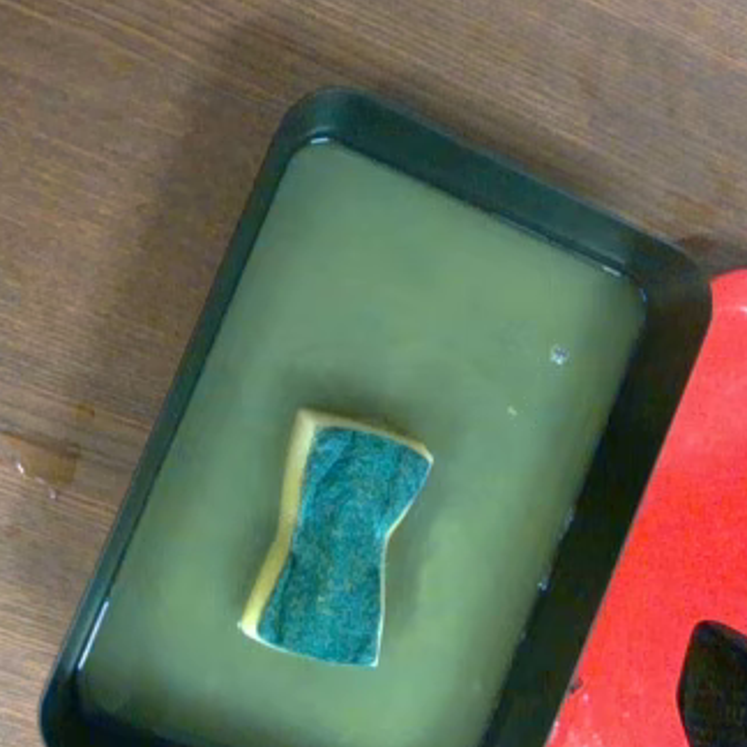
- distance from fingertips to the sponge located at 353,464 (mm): 195
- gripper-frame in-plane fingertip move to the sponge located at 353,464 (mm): right by 14 / down by 76
